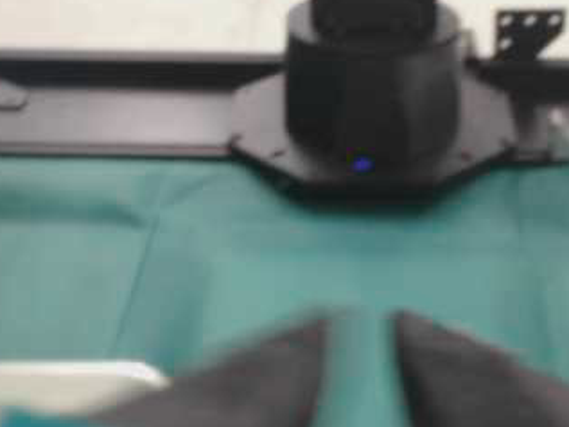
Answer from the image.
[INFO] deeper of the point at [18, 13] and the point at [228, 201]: the point at [18, 13]
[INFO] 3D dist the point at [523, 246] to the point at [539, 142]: 151 mm
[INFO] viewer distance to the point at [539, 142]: 838 mm
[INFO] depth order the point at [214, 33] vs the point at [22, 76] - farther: the point at [214, 33]
